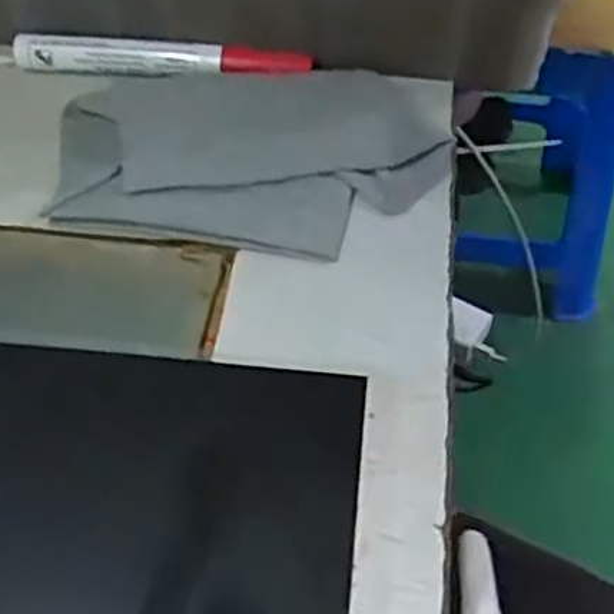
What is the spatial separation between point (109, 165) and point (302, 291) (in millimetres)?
100

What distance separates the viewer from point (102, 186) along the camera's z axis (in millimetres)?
339

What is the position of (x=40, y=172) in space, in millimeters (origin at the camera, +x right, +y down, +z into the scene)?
(-112, -56, 353)

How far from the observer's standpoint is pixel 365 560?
0.248m

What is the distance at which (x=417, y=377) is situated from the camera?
0.288 meters

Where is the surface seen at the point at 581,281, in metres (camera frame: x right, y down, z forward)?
(0.456, -0.044, 1.446)

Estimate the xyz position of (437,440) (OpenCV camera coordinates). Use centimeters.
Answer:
(4.0, 4.1, 27.2)

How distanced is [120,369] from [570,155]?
1105mm

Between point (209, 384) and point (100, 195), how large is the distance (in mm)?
99

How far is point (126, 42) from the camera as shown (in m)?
0.391

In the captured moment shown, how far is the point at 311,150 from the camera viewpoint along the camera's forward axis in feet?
1.143

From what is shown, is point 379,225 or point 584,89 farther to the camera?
point 584,89

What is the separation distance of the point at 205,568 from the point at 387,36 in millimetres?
246

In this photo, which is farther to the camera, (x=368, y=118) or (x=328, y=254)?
(x=368, y=118)

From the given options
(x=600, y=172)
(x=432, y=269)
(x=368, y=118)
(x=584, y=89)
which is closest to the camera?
(x=432, y=269)

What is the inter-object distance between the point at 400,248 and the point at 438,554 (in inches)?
4.80

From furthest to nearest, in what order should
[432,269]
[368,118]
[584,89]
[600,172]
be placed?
1. [600,172]
2. [584,89]
3. [368,118]
4. [432,269]

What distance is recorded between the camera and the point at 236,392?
28.3 cm

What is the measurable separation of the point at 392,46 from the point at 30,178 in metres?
0.171

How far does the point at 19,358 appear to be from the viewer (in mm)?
294

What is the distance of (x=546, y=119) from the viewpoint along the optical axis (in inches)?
47.88

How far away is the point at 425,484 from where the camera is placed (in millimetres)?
261

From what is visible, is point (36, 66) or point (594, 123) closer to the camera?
point (36, 66)
